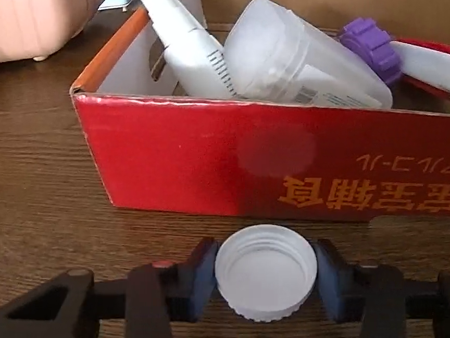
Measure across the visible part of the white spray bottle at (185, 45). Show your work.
Real span ≈ 2.9 cm
Edges: (164, 59), (207, 31)
Apparent span = √((207 − 164)² + (59 − 31)²) = 51 px
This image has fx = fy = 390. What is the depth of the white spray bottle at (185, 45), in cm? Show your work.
Distance = focal length × real span ÷ apparent span = 390 × 2.9 ÷ 51 = 22.2 cm
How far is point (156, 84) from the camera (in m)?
0.236
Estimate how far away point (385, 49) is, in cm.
23.5
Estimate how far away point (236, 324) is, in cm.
14.6
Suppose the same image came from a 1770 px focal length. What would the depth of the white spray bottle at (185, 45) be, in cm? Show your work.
Distance = focal length × real span ÷ apparent span = 1770 × 2.9 ÷ 51 = 100.6 cm
